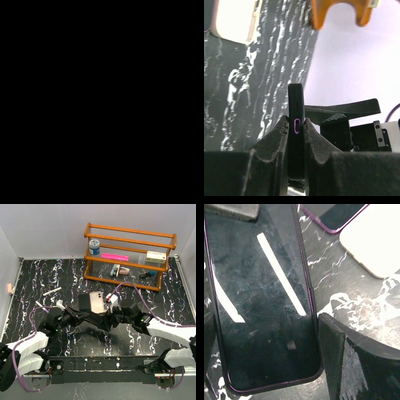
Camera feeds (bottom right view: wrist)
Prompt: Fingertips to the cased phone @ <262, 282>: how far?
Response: 2.9 centimeters from the fingertips.

